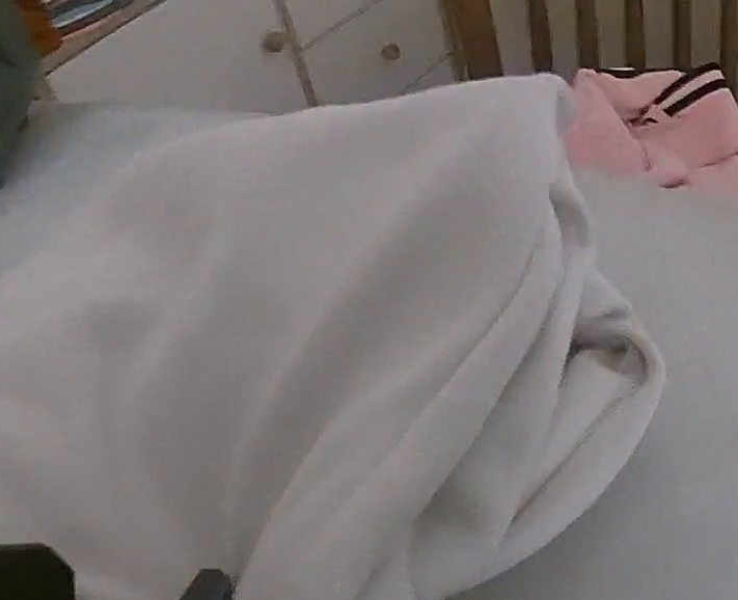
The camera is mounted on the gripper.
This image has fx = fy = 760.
Check whether the distance from the camera to point 717,150 is below 100 cm. Format: JSON
Answer:
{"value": true}
the depth at point 677,20 (centimeters)? Format: JSON
Answer:
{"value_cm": 77.4}
Distance of point 698,417 relative to point 717,150 (centimeters)? Format: JSON
Answer:
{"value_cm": 49.3}
I need to know if point 675,216 is closer than 60 cm to the camera. Format: JSON
Answer:
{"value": true}
Farther one, point 734,121 or point 685,469? Format: JSON
Answer:
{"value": "point 734,121"}
Depth to point 649,518, please. Answer in centimeters. Format: JSON
Answer:
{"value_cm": 20.7}
How far is point 698,417 from where the picture was taken (centimeters)? Format: JSON
Answer:
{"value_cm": 22.9}
